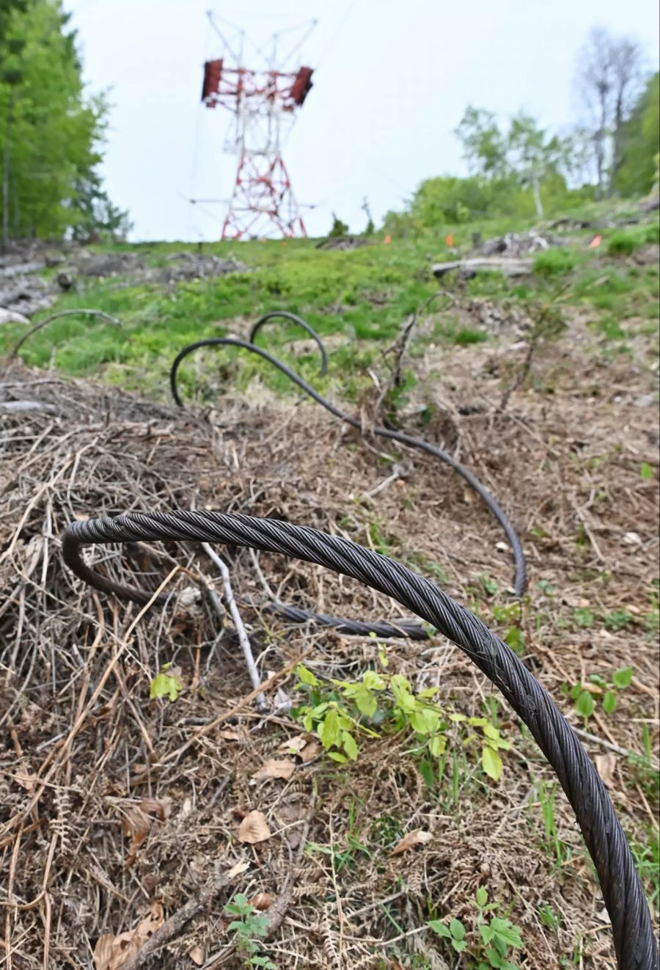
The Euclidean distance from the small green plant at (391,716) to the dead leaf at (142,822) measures 375 mm.
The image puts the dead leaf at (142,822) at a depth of 853 mm.
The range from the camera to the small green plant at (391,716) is 949 mm.
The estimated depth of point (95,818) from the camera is 841 mm.
